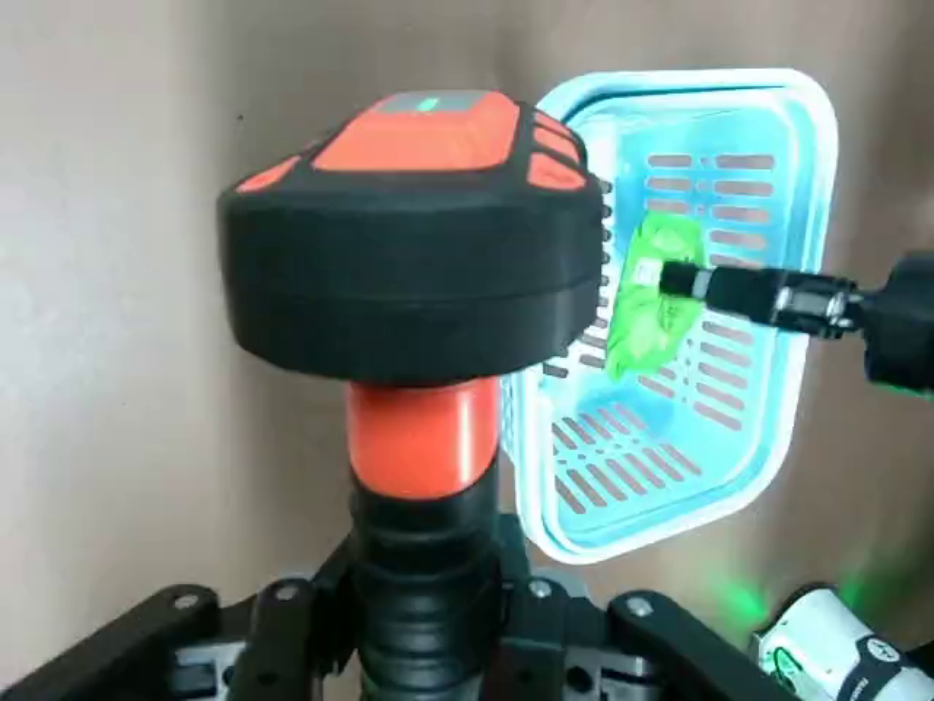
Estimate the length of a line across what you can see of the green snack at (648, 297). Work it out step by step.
Actual span ≈ 6.1 cm
Endpoints: (618, 291), (701, 308)
Apparent span = √((701 - 618)² + (308 - 291)²) = 85 px
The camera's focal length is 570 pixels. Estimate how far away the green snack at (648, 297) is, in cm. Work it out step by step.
Depth = focal length × actual span / apparent span = 570 × 6.1 / 85 = 40.9 cm
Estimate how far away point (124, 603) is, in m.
0.48
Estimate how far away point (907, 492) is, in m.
0.90
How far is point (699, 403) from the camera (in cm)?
50.2
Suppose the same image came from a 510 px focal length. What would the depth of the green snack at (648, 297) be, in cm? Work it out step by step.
Depth = focal length × actual span / apparent span = 510 × 6.1 / 85 = 36.6 cm
